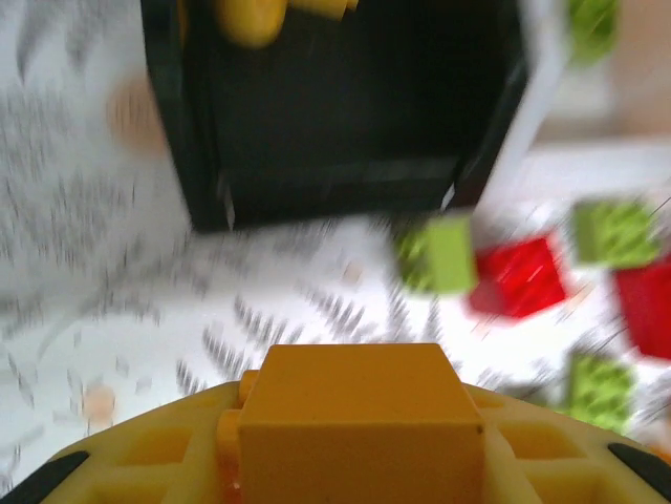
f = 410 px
Give me the depth of the black bin at (336, 194). A rough figure will do. Answer: Depth: 6 in.
Which is closer to the camera if you compare the spot at pixel (317, 196) and the spot at pixel (574, 454)? Answer: Going with the spot at pixel (574, 454).
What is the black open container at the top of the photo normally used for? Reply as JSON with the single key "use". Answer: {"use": "holding or storing small items"}
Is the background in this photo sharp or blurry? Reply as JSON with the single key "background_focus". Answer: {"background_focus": "blurry"}
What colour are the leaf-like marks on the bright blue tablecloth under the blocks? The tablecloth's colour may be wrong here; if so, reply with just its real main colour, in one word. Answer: White
The spot at pixel (120, 134) — depth? A rough figure will do. Answer: It's 7 in away.
